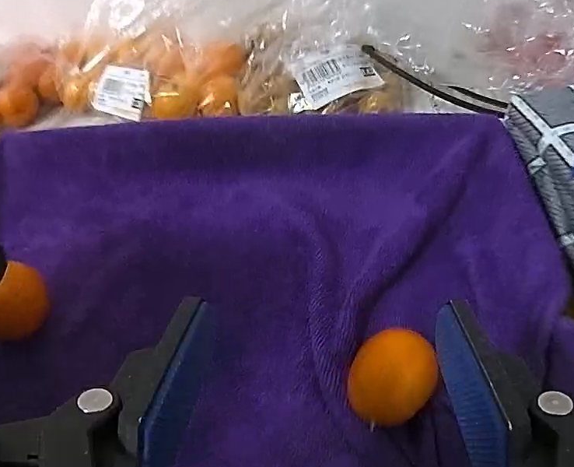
How far from the camera would you say the spot at pixel 328,159 is? A rough figure will do. Write numbers in words. Answer: Ten inches
How far into the scene is the spot at pixel 378,216, counting from the camera? A rough figure will do. Write numbers in words. Answer: Nine inches
Tell me the distance from the camera to the spot at pixel 103,116. A rough figure will do. Write numbers in words. Answer: Fourteen inches
Could you estimate how far the spot at pixel 55,383 is from the camera? A rough figure will do. Write numbers in words. Answer: Eight inches
Give the 3D distance separating the spot at pixel 328,159 and the spot at pixel 117,433. A rough figure will do. Write numbers in words. Answer: Eight inches
